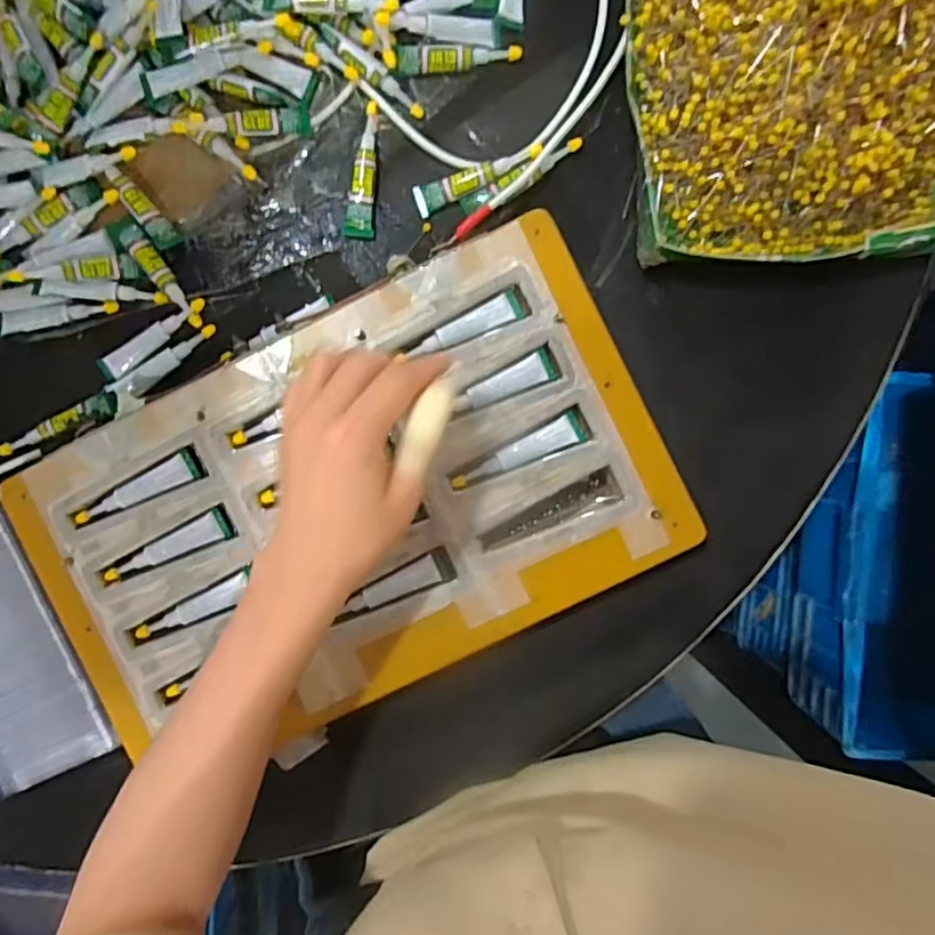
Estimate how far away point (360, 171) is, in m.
0.421
